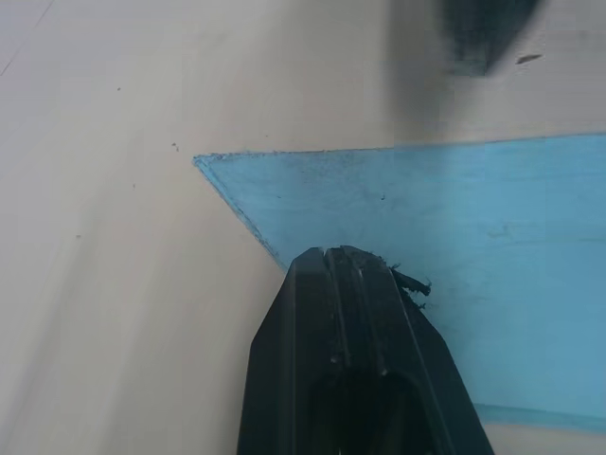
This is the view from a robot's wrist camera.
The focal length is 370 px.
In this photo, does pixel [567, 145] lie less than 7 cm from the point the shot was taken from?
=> no
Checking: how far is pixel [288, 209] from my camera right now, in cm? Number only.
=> 11.2
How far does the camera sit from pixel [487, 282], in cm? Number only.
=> 8.6
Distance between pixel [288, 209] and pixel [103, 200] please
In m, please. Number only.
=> 0.067
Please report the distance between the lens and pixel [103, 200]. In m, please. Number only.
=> 0.129
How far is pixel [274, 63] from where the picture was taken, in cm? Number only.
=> 13.7
